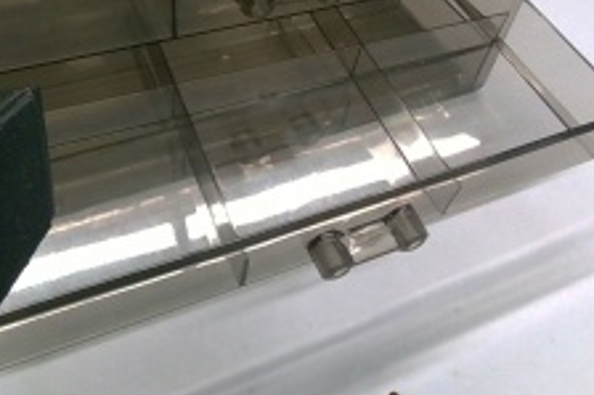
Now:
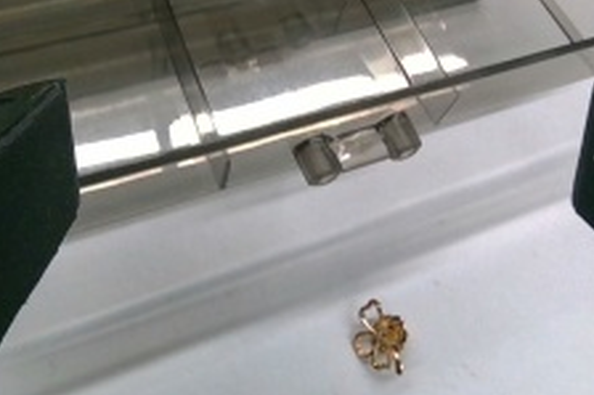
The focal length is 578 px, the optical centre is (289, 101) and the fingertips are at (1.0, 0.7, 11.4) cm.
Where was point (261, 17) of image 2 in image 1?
[272, 118]
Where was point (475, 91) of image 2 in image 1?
[478, 180]
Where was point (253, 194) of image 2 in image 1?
[271, 290]
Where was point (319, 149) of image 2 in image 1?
[331, 244]
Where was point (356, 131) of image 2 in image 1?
[366, 224]
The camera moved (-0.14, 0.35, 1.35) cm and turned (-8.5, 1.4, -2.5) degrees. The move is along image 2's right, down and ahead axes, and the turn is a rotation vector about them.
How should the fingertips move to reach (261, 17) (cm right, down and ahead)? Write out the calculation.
Same point in image 1: (272, 118)
Lens distortion: small
Corrected for the turn = (272, 118) rotated by (8.5, -1.4, 2.5) degrees = (259, 31)
Parallax in y = 31 - 17 = 14 px
Pixels from centre = 31 - 101 = -70 px
Depth = (focal length * move down - pixels from centre * move ahead) / parallax = (578 * 0.35 - (-70) * 1.35) / 14 = (202.3 - (-94.5)) / 14 = 296.8 / 14 = 21.2 cm
Right of the camera = (x - centre x) * depth / focal length = (261 - 289) * 21.2 / 578 = -1.0 cm
Down from the camera = (y - centre y) * depth / focal length = (17 - 101) * 21.2 / 578 = -3.1 cm
From the fingertips = (right, down, depth) - fingertips = (-1.0, -3.1, 21.2) - (1.0, 0.7, 11.4) = (-2.0, -3.8, 9.8) cm
Between the fingers? no
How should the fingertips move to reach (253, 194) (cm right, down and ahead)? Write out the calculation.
Same point in image 1: (271, 290)
Lens distortion: small
Corrected for the turn = (271, 290) rotated by (8.5, -1.4, 2.5) degrees = (252, 198)
Parallax in y = 198 - 194 = 4 px, too small to triangulate
Depth: about 19.6 cm
Right of the camera = (x - centre x) * depth / focal length = (253 - 289) * 19.6 / 578 = -1.2 cm
Down from the camera = (y - centre y) * depth / focal length = (194 - 101) * 19.6 / 578 = 3.2 cm
From the fingertips = (right, down, depth) - fingertips = (-1.2, 3.2, 19.6) - (1.0, 0.7, 11.4) = (-2.2, 2.5, 8.2) cm
Between the fingers? no
